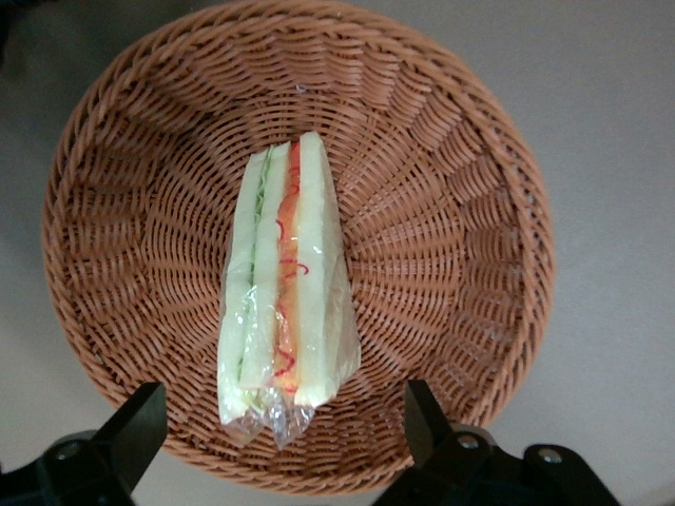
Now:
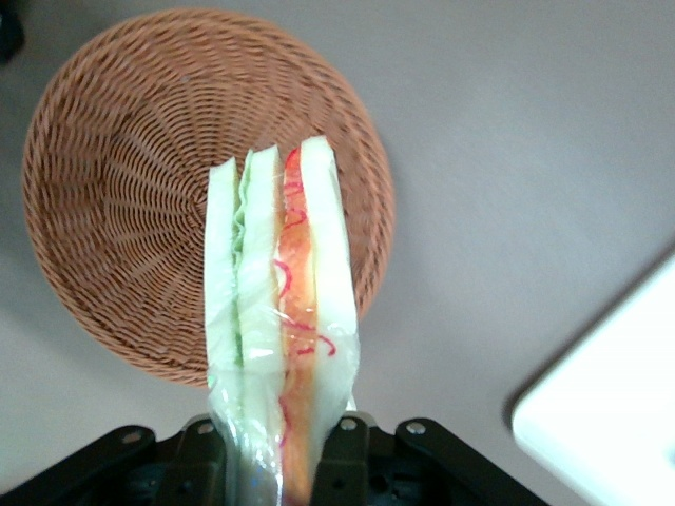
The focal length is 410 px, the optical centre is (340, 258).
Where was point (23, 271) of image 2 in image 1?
[20, 264]
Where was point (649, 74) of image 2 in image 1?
out of view
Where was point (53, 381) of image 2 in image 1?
[27, 398]
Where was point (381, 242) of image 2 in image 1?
[508, 376]
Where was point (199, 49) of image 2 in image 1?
[339, 60]
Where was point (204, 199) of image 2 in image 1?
hidden
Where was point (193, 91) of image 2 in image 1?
[305, 107]
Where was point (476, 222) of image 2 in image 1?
[603, 354]
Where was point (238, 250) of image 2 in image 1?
moved
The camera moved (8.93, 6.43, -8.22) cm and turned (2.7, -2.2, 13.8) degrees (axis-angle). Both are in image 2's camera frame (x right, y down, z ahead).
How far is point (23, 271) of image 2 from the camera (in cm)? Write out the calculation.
Same point in image 1: (20, 264)
Lens distortion: small
Corrected for the turn = (20, 264) rotated by (-2.7, 2.2, -13.8) degrees = (55, 355)
Disparity in y = 355 − 271 = 84 px
Pixels from centre = 355 − 258 = 97 px
Depth = (focal length × move down − pixels from centre × move ahead) ÷ disparity = (410 × 6.43 − 97 × (-8.22)) ÷ 84 = (2636.3 − (-797.34)) ÷ 84 = 3433.64 ÷ 84 = 40.9 cm
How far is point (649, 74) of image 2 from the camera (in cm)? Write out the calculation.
Same point in image 1: out of view, so can't triangulate
Depth ≈ 32.1 cm
